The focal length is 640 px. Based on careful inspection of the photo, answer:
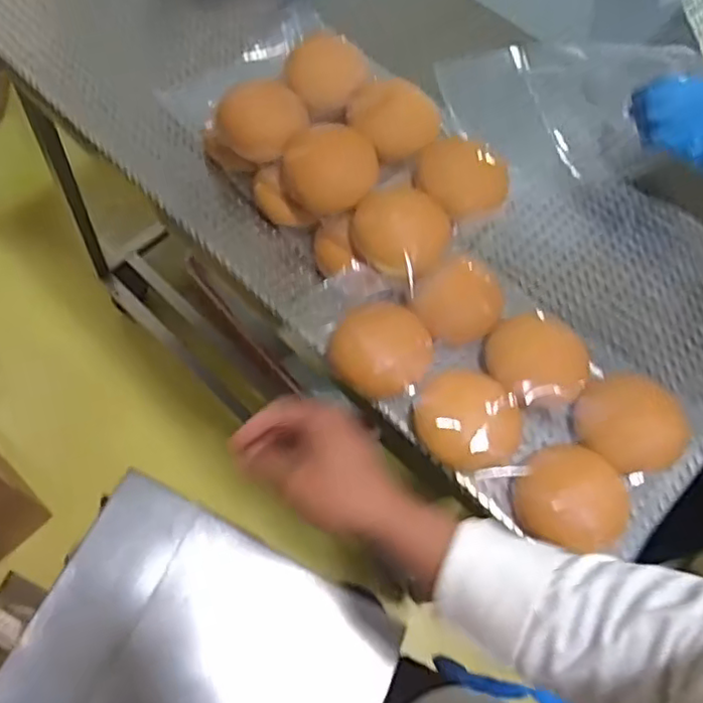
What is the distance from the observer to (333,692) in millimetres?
590

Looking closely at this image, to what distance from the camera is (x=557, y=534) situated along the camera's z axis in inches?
22.94

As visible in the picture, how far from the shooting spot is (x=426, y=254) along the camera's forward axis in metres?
0.635

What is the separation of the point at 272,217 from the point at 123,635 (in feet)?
1.458

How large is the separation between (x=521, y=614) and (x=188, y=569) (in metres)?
0.328

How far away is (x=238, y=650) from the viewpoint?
1.857ft

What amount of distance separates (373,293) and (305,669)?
0.364 metres

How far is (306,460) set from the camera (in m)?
0.467

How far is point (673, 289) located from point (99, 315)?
1359 millimetres

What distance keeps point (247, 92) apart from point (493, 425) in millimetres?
434

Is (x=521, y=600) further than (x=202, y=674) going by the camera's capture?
No

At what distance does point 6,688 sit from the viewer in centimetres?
52.4

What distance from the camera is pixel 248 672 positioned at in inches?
22.05

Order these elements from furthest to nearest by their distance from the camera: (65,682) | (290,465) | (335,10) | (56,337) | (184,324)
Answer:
(56,337) > (184,324) > (335,10) > (65,682) > (290,465)

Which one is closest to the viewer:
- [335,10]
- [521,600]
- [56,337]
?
[521,600]

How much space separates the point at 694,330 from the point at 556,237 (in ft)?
0.566

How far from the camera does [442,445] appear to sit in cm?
60.1

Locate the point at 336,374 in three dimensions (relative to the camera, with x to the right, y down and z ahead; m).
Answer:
(-0.017, 0.023, 0.640)

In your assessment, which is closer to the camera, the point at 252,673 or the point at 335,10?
the point at 252,673

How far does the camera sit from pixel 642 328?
714 mm

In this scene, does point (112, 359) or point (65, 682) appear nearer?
point (65, 682)

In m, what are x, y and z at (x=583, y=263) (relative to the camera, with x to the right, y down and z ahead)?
(0.253, -0.097, 0.746)

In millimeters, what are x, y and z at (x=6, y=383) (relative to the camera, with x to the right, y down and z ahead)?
(-867, 80, 1521)
